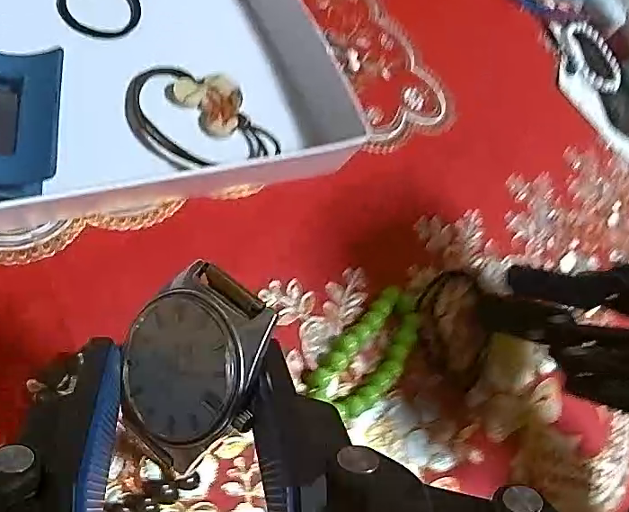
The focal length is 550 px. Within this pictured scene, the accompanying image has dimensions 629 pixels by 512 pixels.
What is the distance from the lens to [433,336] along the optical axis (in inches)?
10.92

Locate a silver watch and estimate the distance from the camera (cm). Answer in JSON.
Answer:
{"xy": [183, 375], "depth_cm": 11.9}

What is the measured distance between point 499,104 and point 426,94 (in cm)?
8.1

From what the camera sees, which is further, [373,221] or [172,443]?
[373,221]

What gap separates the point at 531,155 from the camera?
15.54 inches

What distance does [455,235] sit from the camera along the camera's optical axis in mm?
315

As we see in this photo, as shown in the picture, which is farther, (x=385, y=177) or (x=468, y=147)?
(x=468, y=147)

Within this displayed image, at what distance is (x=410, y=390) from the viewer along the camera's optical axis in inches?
10.20

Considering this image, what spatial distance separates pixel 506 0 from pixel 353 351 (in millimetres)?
437

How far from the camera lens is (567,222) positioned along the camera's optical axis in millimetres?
384

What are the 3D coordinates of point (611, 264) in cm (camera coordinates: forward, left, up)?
(39.7, -24.0, -1.0)

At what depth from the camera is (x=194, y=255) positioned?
0.762 ft

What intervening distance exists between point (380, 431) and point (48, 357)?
0.483ft

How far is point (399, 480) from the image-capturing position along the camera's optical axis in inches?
3.05

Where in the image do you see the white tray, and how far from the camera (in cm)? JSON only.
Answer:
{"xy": [106, 100], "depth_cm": 23.8}

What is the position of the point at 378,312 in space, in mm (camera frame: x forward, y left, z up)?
(259, -31, -26)

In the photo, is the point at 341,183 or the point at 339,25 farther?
the point at 339,25

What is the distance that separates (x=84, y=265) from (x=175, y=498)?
0.098m

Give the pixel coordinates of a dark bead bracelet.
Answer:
(152, 497)

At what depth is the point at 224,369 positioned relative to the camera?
0.118m
